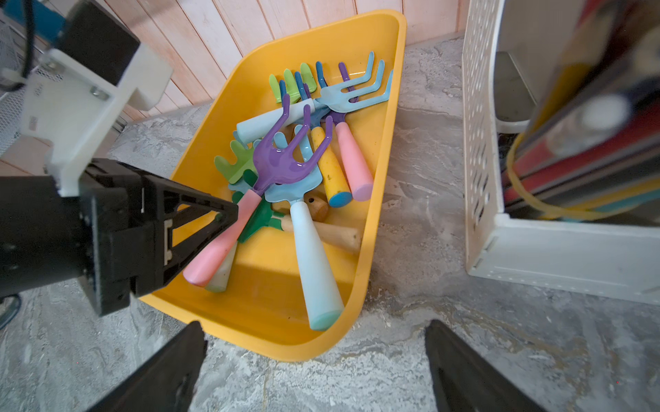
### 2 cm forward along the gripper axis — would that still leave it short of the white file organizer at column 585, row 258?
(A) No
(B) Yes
B

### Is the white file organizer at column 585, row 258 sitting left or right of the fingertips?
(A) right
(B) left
A

